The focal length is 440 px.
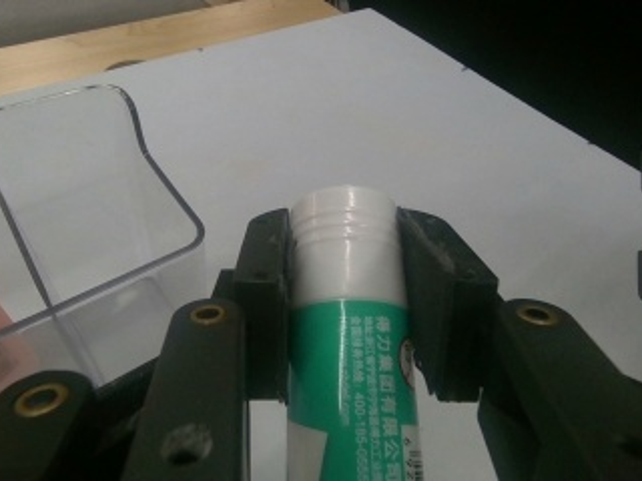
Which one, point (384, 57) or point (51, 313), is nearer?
point (51, 313)

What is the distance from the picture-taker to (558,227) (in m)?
0.28

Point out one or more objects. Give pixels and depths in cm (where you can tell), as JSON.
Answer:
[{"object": "clear plastic organizer", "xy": [105, 189]}, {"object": "glue stick", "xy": [352, 331], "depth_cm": 8.3}]

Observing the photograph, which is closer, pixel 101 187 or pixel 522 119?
pixel 101 187

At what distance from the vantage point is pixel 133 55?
0.36 m

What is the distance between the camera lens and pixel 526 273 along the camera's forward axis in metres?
0.25

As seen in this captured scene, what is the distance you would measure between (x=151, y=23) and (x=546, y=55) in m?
0.77

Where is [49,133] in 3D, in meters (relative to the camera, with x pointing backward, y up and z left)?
(-0.128, 0.033, 0.083)

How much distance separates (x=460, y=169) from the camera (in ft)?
0.99

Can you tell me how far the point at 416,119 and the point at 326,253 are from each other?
266 mm

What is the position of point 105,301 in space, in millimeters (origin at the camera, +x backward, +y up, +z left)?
(-106, -15, 54)

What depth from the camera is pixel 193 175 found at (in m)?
0.26

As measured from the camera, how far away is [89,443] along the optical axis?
2.24 inches

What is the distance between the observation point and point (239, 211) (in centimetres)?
24.4

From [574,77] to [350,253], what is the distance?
92.6cm

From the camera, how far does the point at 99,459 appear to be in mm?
59

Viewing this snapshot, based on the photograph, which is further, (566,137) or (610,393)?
(566,137)

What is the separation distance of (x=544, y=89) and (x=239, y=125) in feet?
2.67
